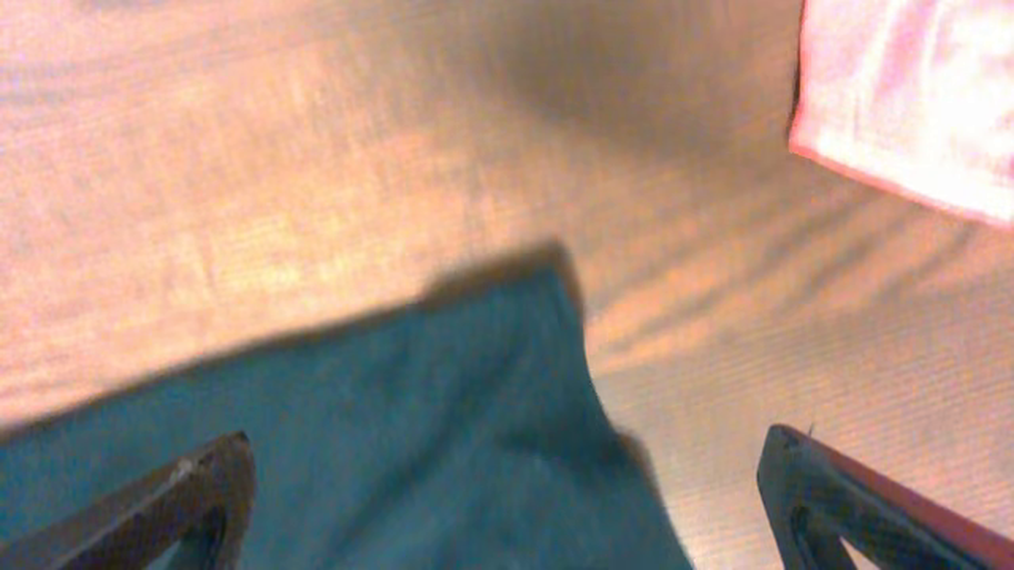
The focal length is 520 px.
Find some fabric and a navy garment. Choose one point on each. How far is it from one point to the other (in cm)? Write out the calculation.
Fabric: pixel (903, 121), depth ≈ 23.1 cm
Navy garment: pixel (441, 458), depth ≈ 25.3 cm
Gap in the image plane ≈ 26.6 cm
Depth gap = 25.3 - 23.1 = 2.2 cm
Distance = sqrt(gap in the image plane^2 + depth gap^2) = sqrt(26.6^2 + 2.2^2) = 26.7 cm
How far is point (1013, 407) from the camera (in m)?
0.237
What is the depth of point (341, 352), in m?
0.253
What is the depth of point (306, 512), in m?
0.256
